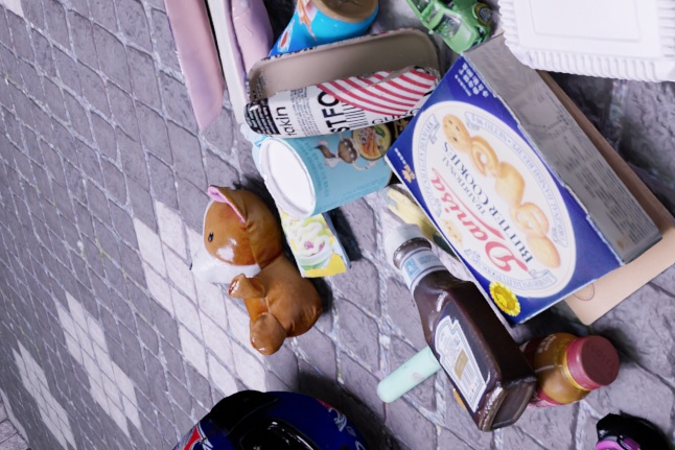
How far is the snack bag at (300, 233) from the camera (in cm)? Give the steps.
Edges: (246, 124), (313, 278)
Physical span ≈ 18.0 cm
Span in pixels = sqrt((313 - 246)^2 + (278 - 124)^2) = 168 px
Focal length ≈ 960 px
Distance = focal length * physical span / span in pixels = 960 * 18.0 / 168 = 102.9 cm
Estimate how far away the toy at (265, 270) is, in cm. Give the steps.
Edges: (208, 186), (306, 332)
Physical span ≈ 20.3 cm
Span in pixels = sqrt((306 - 208)^2 + (332 - 186)^2) = 176 px
Distance = focal length * physical span / span in pixels = 960 * 20.3 / 176 = 110.7 cm
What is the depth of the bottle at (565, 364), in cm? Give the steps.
Edges: (523, 352), (618, 353)
Physical span ≈ 8.0 cm
Span in pixels = sqrt((618 - 523)^2 + (353 - 352)^2) = 95 px
Distance = focal length * physical span / span in pixels = 960 * 8.0 / 95 = 80.8 cm
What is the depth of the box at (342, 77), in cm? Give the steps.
Edges: (244, 108), (439, 68)
Physical span ≈ 16.3 cm
Span in pixels = sqrt((439 - 244)^2 + (108 - 68)^2) = 199 px
Distance = focal length * physical span / span in pixels = 960 * 16.3 / 199 = 78.6 cm
